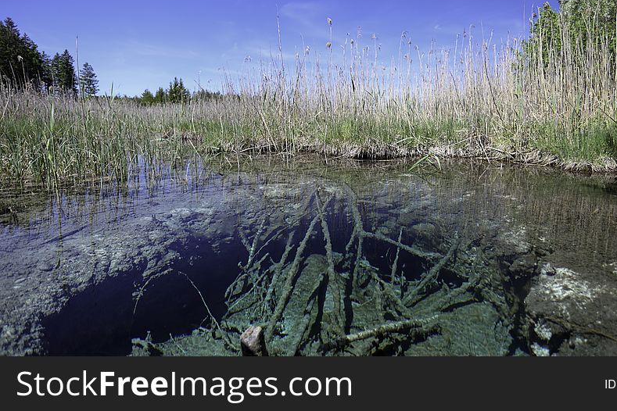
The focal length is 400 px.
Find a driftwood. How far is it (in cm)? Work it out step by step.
Pixel: (382, 330)
Endpoints: (325, 345), (438, 316)
Apparent size = sqrt((438 - 325)^2 + (345 - 316)^2) = 117 px
Actual size ≈ 68.2 cm
Distance from the camera = focal length * actual size / apparent size = 400 * 68.2 / 117 = 233.2 cm
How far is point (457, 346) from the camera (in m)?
2.261
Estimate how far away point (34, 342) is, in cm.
233.0
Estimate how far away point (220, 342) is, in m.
2.319
